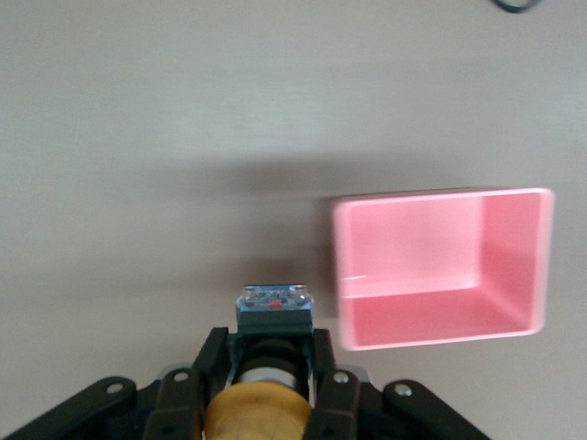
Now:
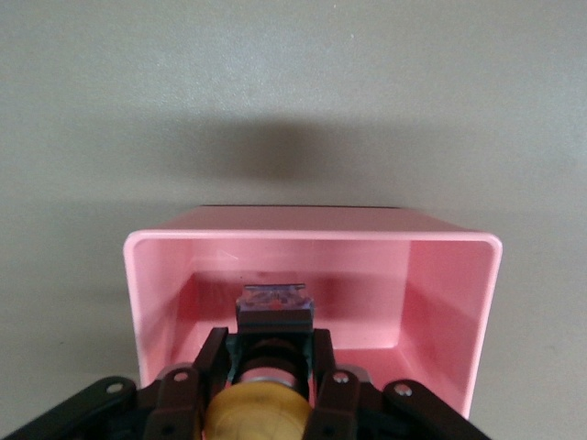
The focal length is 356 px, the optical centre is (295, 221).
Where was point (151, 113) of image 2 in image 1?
[313, 139]
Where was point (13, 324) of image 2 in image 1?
[220, 290]
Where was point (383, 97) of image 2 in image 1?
[459, 114]
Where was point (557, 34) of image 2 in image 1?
[567, 63]
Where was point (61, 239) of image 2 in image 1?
[254, 227]
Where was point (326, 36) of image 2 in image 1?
[420, 80]
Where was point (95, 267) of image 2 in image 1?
[276, 244]
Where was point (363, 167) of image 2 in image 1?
[449, 161]
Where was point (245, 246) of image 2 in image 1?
[375, 220]
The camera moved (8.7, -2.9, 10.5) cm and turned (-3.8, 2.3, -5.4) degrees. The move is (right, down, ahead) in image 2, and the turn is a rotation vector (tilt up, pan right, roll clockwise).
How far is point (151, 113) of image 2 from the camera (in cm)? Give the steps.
Match in image 1: (313, 139)
Lens distortion: small
Corrected for the turn = (313, 139) rotated by (3.8, -2.3, 5.4) degrees = (308, 115)
Shift in x = 308 - 151 = 157 px
Pixels from centre = 308 - 295 = 13 px
Depth = (focal length * move right - pixels from centre * move ahead) / shift = (356 * 8.7 - 13 * 10.5) / 157 = (3097.2 - 136.5) / 157 = 2960.7 / 157 = 18.9 cm
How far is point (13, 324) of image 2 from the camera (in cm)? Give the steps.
Match in image 1: (220, 290)
Lens distortion: small
Corrected for the turn = (220, 290) rotated by (3.8, -2.3, 5.4) degrees = (201, 258)
Shift in x = 201 - 13 = 188 px
Pixels from centre = 201 - 295 = -94 px
Depth = (focal length * move right - pixels from centre * move ahead) / shift = (356 * 8.7 - (-94) * 10.5) / 188 = (3097.2 - (-987)) / 188 = 4084.2 / 188 = 21.7 cm
